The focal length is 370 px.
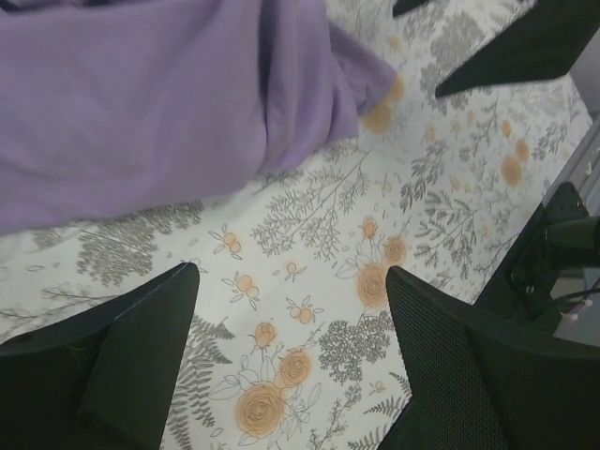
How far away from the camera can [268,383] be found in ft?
0.949

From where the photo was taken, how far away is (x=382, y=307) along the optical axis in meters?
0.347

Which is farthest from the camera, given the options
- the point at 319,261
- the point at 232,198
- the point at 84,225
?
the point at 319,261

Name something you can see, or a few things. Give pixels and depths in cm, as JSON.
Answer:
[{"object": "shirt", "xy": [159, 94], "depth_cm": 19.4}]

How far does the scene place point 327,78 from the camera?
11.15 inches

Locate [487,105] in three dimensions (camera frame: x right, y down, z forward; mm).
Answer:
(241, -152, 449)

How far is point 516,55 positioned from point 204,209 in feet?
0.757

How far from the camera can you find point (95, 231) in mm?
245

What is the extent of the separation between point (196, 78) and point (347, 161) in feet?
0.608

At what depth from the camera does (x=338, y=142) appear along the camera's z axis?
0.342m

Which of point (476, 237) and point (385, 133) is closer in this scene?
point (385, 133)

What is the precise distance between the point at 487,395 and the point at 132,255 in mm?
237

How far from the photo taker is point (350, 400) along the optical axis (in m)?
0.321

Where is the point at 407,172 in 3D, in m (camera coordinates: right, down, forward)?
(0.118, -0.058, 0.377)

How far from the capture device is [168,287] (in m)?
0.116

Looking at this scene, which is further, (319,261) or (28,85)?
(319,261)

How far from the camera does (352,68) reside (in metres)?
0.344

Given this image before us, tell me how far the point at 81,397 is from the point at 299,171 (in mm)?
268
